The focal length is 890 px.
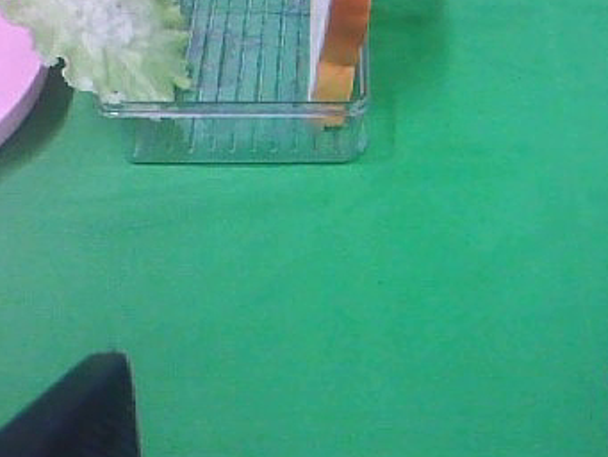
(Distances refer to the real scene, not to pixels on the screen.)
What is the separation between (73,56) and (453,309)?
8.35 inches

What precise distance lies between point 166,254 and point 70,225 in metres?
0.051

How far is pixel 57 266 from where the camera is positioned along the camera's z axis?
1.401ft

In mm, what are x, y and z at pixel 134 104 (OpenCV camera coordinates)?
(-82, -61, 437)

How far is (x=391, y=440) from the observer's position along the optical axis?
36.8cm

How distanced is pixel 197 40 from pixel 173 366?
8.33 inches

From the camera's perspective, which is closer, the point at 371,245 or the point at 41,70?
the point at 371,245

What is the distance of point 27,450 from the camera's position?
93 millimetres

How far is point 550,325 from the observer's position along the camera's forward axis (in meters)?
0.396

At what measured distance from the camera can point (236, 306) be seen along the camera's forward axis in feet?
1.344

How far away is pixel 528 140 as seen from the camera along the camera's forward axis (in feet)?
1.522

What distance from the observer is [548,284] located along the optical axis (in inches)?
16.11

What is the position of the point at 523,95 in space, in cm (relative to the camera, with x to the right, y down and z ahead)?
(12.2, -7.4, 48.5)

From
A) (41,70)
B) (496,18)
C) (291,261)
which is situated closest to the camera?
(291,261)

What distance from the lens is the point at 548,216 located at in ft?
1.421

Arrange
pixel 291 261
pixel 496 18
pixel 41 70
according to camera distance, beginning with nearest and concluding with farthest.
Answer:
pixel 291 261
pixel 41 70
pixel 496 18

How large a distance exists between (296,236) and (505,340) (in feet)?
0.361

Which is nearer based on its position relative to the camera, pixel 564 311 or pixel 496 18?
pixel 564 311

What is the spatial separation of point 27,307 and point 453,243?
19.8 cm

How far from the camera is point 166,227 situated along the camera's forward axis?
0.438 meters

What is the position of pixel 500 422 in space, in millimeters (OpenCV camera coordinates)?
(81, 80, 370)

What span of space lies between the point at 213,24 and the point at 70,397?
1.469 feet
